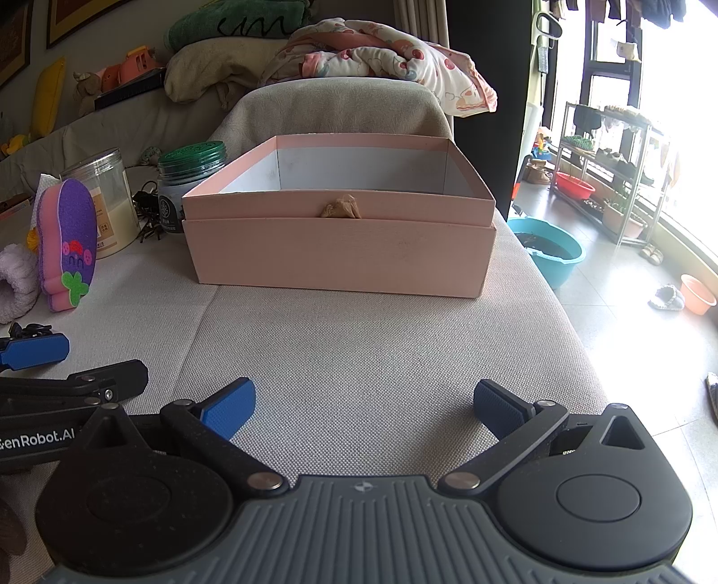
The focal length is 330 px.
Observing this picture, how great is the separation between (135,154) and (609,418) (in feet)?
4.314

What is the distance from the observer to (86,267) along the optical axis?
219 millimetres

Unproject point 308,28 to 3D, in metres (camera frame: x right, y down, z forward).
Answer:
(-0.111, -0.550, 0.498)

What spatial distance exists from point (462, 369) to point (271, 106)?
1.206 ft

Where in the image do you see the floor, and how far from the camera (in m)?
(637, 315), 1.056 m

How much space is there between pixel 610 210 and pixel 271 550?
2.236 m

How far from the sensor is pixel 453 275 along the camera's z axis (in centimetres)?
20.0

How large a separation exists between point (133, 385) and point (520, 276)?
10.34 inches

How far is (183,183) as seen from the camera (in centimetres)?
23.8

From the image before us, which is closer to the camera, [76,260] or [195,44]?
[76,260]

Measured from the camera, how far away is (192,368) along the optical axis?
163mm

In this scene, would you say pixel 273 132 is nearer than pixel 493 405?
No

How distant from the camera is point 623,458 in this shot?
5.2 centimetres

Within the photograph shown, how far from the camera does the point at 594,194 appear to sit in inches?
74.69

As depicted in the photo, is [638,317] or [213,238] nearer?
[213,238]

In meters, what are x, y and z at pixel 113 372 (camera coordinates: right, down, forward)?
(-0.120, 0.033, 0.126)

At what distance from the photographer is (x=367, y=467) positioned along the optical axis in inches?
4.91

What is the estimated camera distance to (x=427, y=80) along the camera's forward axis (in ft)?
1.456
